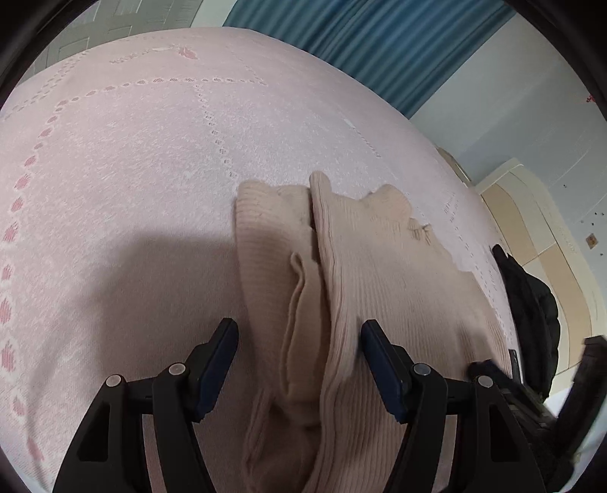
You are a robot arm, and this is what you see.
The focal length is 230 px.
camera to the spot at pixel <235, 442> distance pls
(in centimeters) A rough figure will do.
9 centimeters
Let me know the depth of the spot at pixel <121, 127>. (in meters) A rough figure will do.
0.14 meters
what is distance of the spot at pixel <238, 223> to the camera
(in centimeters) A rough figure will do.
15 centimeters
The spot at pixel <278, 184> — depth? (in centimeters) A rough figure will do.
20 centimeters
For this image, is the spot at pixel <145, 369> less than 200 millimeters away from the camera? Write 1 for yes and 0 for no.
1
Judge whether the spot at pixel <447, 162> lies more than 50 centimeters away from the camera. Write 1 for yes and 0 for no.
1
